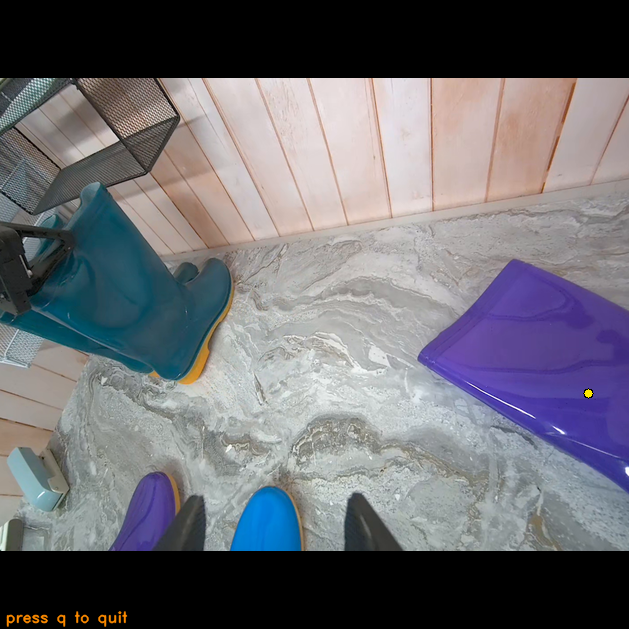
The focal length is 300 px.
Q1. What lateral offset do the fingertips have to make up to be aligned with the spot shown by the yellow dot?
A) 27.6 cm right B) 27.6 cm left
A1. A

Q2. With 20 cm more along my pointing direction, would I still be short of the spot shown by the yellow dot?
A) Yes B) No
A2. B

